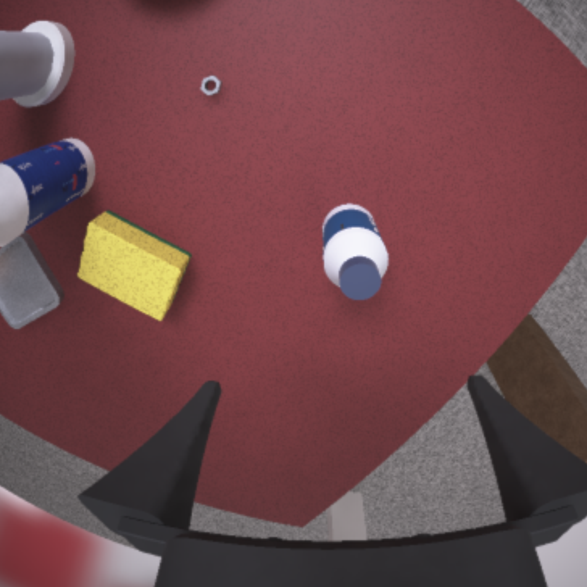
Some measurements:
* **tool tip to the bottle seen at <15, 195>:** 27 centimeters
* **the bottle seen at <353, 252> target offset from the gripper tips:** Right 1 centimeter, up 0 centimeters, forward 14 centimeters
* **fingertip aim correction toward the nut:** Left 11 centimeters, up 14 centimeters
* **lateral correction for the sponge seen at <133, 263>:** Left
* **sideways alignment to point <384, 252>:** Right 3 centimeters
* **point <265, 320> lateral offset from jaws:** Left 9 centimeters
